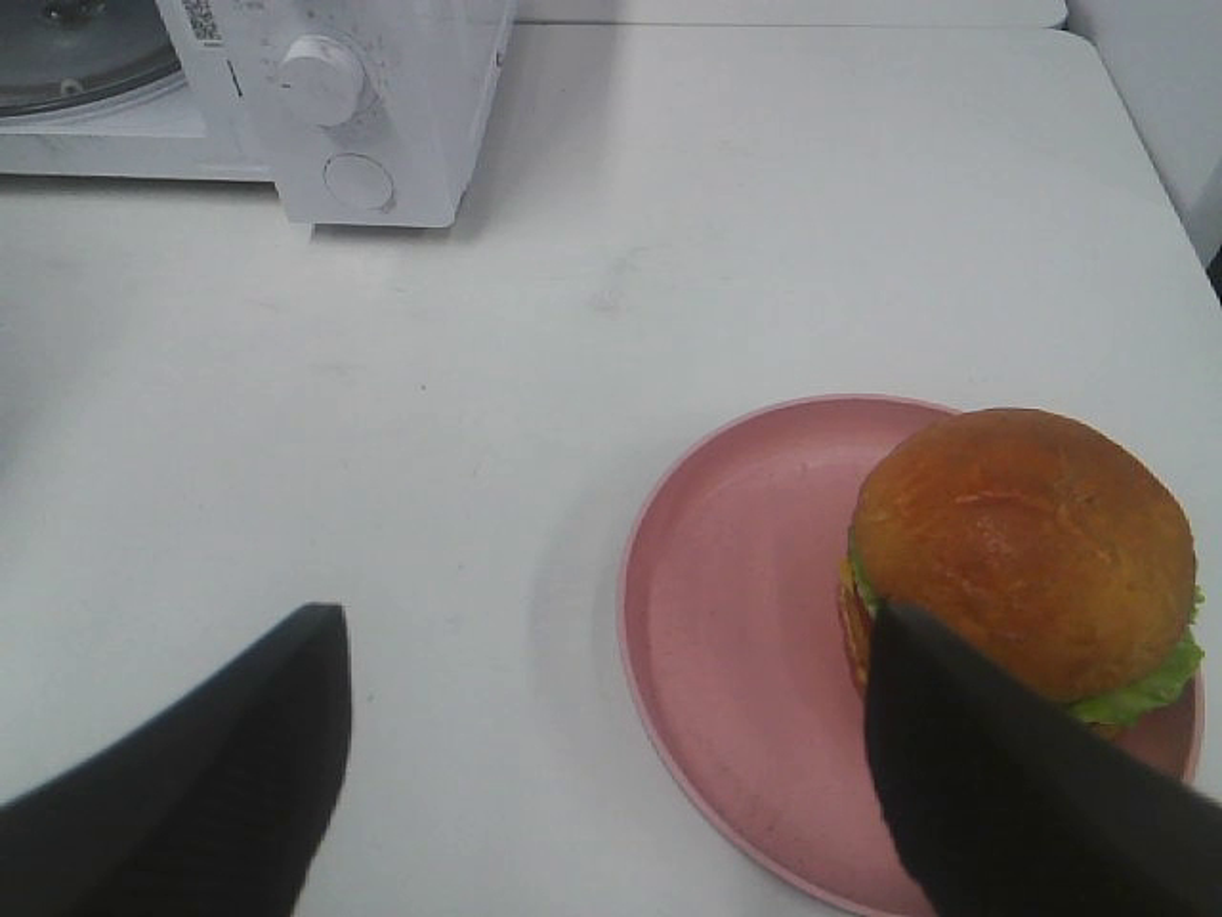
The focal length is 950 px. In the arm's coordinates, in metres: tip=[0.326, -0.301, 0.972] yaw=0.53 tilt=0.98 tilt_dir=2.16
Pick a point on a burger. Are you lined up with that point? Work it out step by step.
Burger: at (1024, 554)
Going straight down, the gripper lands: below the picture
Error right in the picture: about 0.117 m
Error up in the picture: about 0.090 m
Picture right, in the arm's axes = (cos(yaw), sin(yaw)) = (cos(0.53), sin(0.53)) = (0.863, 0.506)
Picture up, in the arm's axes = (-sin(yaw), cos(yaw)) = (-0.506, 0.863)
Move = error right * picture right + error up * picture up = 0.117 * (0.863, 0.506) + 0.090 * (-0.506, 0.863) = (0.055, 0.137) m
Goal = tip + move = (0.326, -0.301) + (0.055, 0.137) = (0.381, -0.164) m
Length of the move = sqrt(0.055^2 + 0.137^2) = 0.148 m
Lined up (within 0.02 m)? 0.148 >= 0.02, so no
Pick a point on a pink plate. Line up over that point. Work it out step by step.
Pink plate: at (737, 648)
Going straight down, the gripper lands: below the picture
Error right in the picture: about 0.035 m
Error up in the picture: about 0.097 m
Picture right, in the arm's axes = (cos(yaw), sin(yaw)) = (cos(0.53), sin(0.53)) = (0.863, 0.506)
Picture up, in the arm's axes = (-sin(yaw), cos(yaw)) = (-0.506, 0.863)
Move = error right * picture right + error up * picture up = 0.035 * (0.863, 0.506) + 0.097 * (-0.506, 0.863) = (-0.019, 0.101) m
Goal = tip + move = (0.326, -0.301) + (-0.019, 0.101) = (0.307, -0.200) m
Length of the move = sqrt((-0.019)^2 + 0.101^2) = 0.103 m
Lined up to begin with (within 0.02 m)? 0.103 >= 0.02, so no
